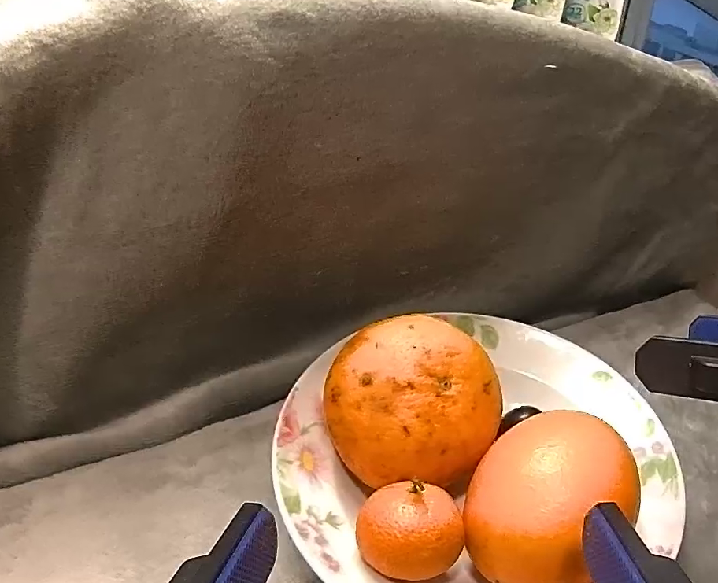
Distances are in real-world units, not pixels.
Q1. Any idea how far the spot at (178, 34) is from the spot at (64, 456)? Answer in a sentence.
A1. The 3D distance between the spot at (178, 34) and the spot at (64, 456) comes to 0.194 meters.

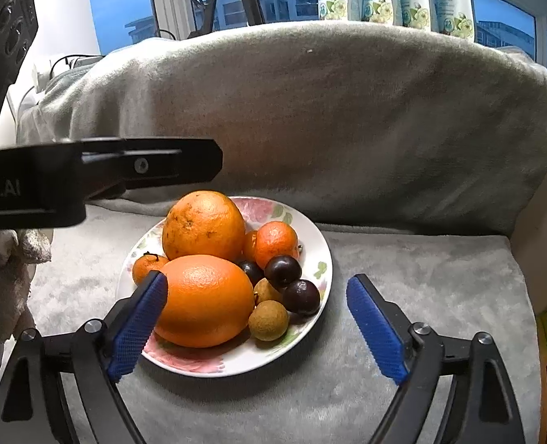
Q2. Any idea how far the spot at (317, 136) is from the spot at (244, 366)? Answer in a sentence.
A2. The 3D distance between the spot at (317, 136) and the spot at (244, 366) comes to 0.180 meters.

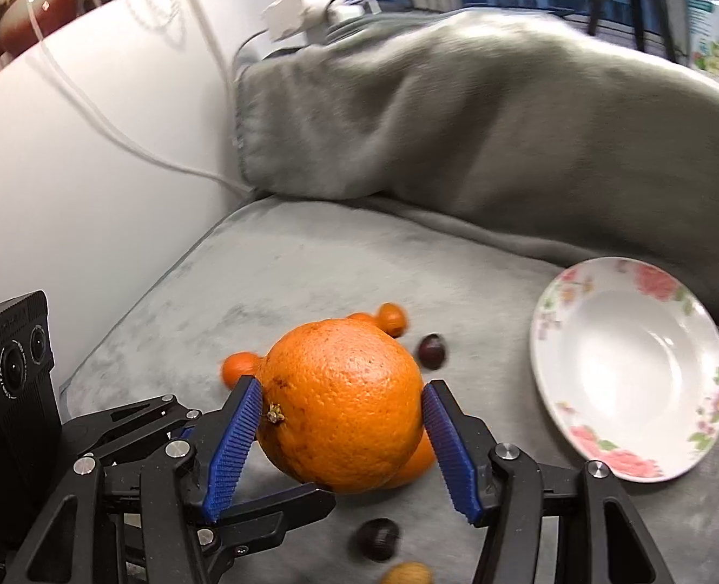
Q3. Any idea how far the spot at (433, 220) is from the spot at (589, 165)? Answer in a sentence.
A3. The 3D distance between the spot at (433, 220) and the spot at (589, 165) comes to 0.178 meters.

